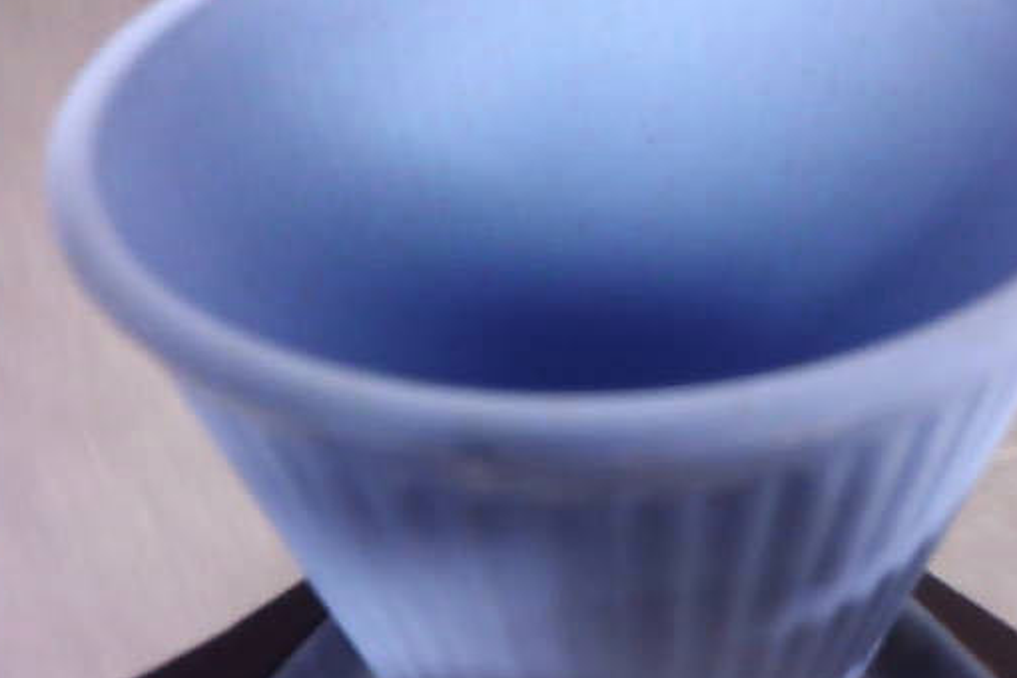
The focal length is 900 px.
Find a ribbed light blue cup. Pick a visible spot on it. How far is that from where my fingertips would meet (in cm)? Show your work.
Where the fingertips would meet: at (625, 553), depth ≈ 13.4 cm
Ribbed light blue cup: at (613, 268), depth ≈ 13.0 cm
Forward = object depth - fingertip depth = 13.0 - 13.4 = -0.4 cm
Right of the fingertips ≈ -0.2 cm
Down from the fingertips ≈ -4.2 cm
Distance = √(forward² + right² + down²) = √((-0.4)² + (-0.2)² + (-4.2)²) = 4.2 cm
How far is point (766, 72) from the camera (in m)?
0.11
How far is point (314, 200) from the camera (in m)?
0.10
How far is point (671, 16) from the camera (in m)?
0.11
